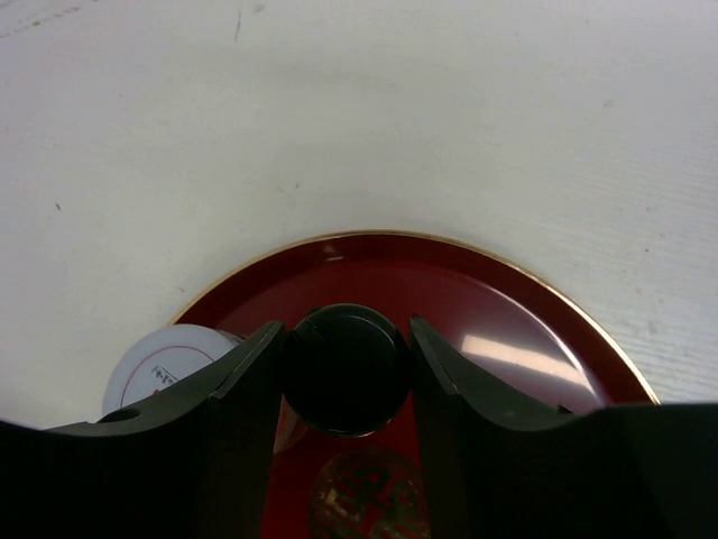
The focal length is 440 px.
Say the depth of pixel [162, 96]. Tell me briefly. 12.4 in, roughly.
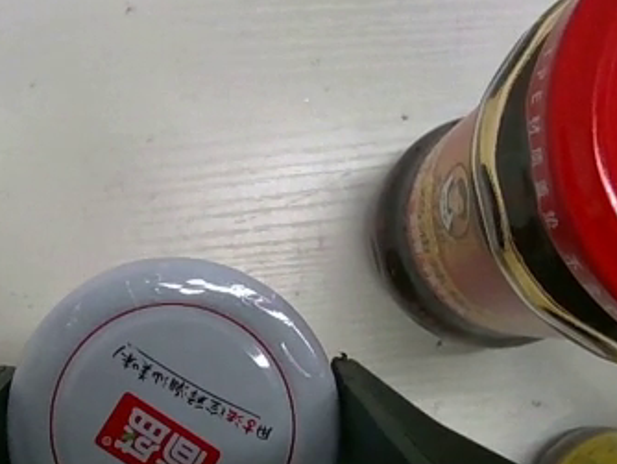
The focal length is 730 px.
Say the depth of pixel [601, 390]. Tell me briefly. 9.2 in, roughly.
